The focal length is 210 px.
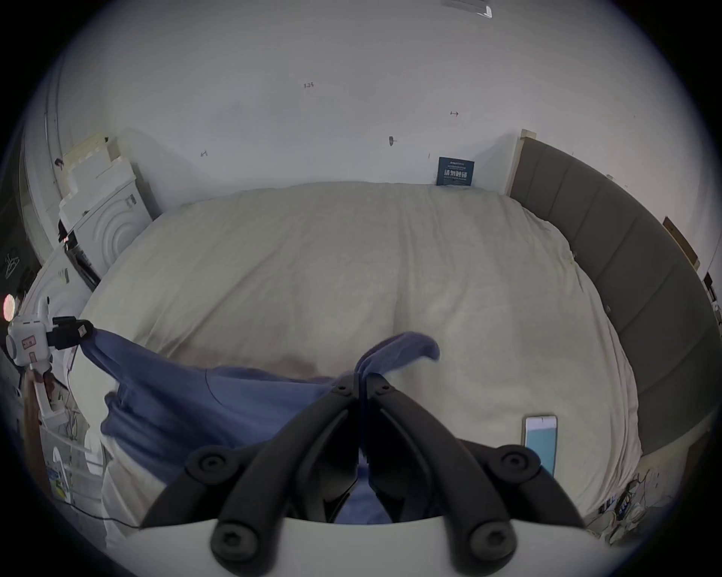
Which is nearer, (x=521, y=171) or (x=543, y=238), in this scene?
(x=543, y=238)

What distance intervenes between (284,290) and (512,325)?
0.459 meters

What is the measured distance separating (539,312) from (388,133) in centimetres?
87.0

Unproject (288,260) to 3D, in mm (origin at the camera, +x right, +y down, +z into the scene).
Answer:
(-173, -67, 491)

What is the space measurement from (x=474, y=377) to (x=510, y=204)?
28.73 inches

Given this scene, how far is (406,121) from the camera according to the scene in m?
0.711

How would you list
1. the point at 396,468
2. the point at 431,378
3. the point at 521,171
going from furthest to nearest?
the point at 521,171 > the point at 431,378 > the point at 396,468

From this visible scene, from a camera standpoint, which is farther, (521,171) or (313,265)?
(521,171)

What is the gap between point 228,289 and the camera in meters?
0.434

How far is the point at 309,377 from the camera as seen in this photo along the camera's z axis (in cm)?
30.6

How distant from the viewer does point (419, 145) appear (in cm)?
78.5

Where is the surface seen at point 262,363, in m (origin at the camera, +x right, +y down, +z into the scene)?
(-0.166, 0.126, 0.321)

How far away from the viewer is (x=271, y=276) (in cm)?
45.7

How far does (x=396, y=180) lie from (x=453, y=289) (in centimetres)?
72.3

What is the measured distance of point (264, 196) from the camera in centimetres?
82.1

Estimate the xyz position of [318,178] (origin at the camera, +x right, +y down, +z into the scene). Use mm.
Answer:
(-204, -529, 924)

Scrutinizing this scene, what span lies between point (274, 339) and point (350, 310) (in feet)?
0.486

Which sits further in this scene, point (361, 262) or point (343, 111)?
point (343, 111)

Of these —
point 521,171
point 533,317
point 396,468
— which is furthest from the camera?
point 521,171

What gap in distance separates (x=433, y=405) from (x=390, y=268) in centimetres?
28.5

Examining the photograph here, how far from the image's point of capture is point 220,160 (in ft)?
2.729

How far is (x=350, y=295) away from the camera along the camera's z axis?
411 mm

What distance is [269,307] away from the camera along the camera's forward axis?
399mm
